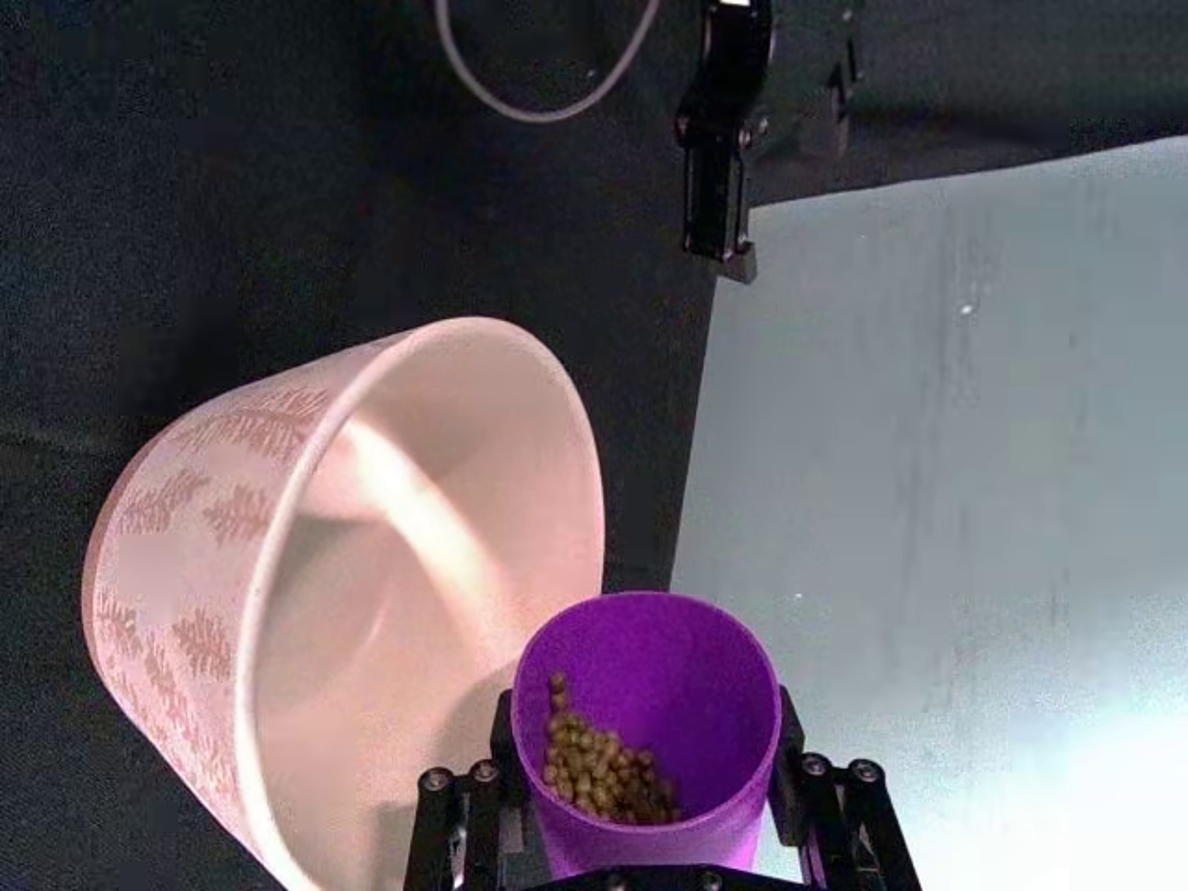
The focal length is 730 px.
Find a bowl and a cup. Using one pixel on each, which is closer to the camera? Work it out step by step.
Bowl: pixel (557, 398), depth ≈ 20.4 cm
Cup: pixel (645, 689), depth ≈ 17.0 cm
Compare the depths: 17.0 < 20.4
Closer to the camera: cup
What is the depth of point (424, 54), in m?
0.249
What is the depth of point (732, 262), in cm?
27.9
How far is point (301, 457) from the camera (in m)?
0.121
